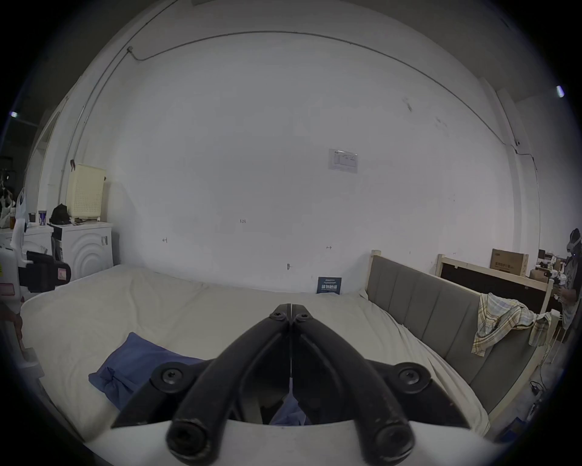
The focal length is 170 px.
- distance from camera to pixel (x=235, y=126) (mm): 1097
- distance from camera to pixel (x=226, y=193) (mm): 1127
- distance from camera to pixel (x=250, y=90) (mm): 1075
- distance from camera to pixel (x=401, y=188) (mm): 1199
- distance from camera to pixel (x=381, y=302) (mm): 878
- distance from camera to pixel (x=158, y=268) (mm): 1120
